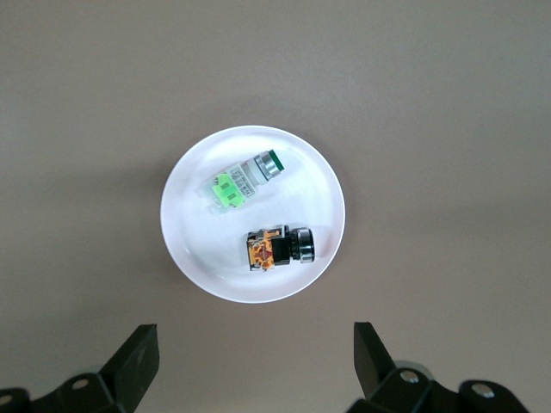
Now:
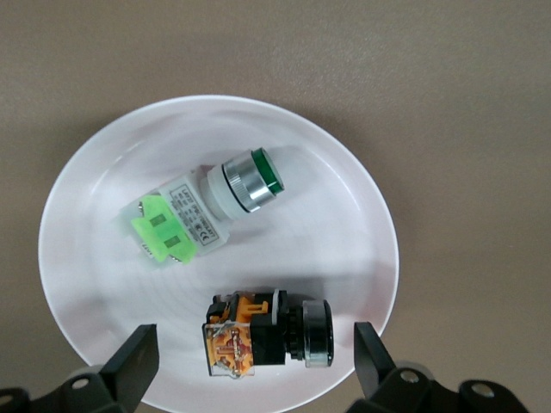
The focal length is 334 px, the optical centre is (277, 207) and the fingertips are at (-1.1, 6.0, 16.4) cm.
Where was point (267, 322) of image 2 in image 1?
[279, 237]
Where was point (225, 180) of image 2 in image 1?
[257, 164]
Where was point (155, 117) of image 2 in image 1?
[219, 137]
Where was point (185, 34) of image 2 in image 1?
[229, 96]
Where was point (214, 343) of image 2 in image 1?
[253, 251]
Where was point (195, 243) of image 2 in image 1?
[243, 196]
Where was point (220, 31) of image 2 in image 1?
[248, 94]
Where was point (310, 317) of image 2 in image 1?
[301, 236]
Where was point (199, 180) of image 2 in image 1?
[244, 165]
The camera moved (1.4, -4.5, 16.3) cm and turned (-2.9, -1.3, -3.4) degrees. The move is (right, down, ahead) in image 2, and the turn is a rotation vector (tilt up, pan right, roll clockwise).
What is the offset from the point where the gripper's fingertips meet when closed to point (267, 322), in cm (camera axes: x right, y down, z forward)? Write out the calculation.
Same point in image 1: (279, 237)
Lens distortion: small
Corrected for the turn = (279, 237) rotated by (2.9, 1.3, 3.4) degrees = (285, 220)
Disparity in y = 220 − 322 = -102 px
Pixels from centre = 220 − 207 = 13 px
Depth = (focal length × move down − pixels from centre × move ahead) ÷ disparity = (334 × (-4.5) − 13 × 16.3) ÷ (-102) = (-1503 − 211.9) ÷ (-102) = -1714.9 ÷ (-102) = 16.8 cm
Right of the camera = (x − centre x) × depth ÷ focal length = (267 − 277) × 16.8 ÷ 334 = -0.5 cm
Down from the camera = (y − centre y) × depth ÷ focal length = (322 − 207) × 16.8 ÷ 334 = 5.8 cm
Offset = (right, down, depth) − fingertips = (-0.5, 5.8, 16.8) − (-1.1, 6.0, 16.4) = (0.6, -0.2, 0.4) cm
Would closing now pinch that exact spot? yes
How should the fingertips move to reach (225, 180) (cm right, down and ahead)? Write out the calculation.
Same point in image 1: (257, 164)
Lens distortion: small
Corrected for the turn = (257, 164) rotated by (2.9, 1.3, 3.4) degrees = (268, 146)
Disparity in x = 268 − 225 = 43 px
Pixels from centre = 268 − 277 = -9 px
Depth = (focal length × move right − pixels from centre × move ahead) ÷ disparity = (334 × 1.4 − (-9) × 16.3) ÷ 43 = (467.6 − (-146.7)) ÷ 43 = 614.3 ÷ 43 = 14.3 cm
Right of the camera = (x − centre x) × depth ÷ focal length = (225 − 277) × 14.3 ÷ 334 = -2.2 cm
Down from the camera = (y − centre y) × depth ÷ focal length = (180 − 207) × 14.3 ÷ 334 = -1.2 cm
Offset = (right, down, depth) − fingertips = (-2.2, -1.2, 14.3) − (-1.1, 6.0, 16.4) = (-1.1, -7.2, -2.1) cm
Would closing now pinch that exact spot? no
